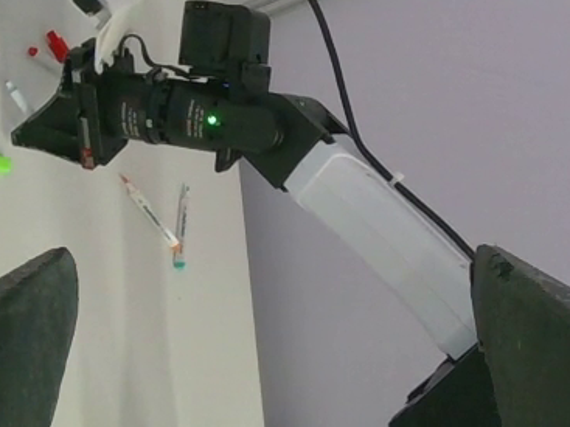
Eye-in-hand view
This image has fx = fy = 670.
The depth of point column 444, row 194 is 89.6 cm.
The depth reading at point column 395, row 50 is 96.2 cm.
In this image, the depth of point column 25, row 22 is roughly 66.3 cm.
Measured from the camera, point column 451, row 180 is 89.5 cm away.
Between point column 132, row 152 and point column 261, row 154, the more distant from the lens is point column 132, row 152.
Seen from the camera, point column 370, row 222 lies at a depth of 47.8 cm.
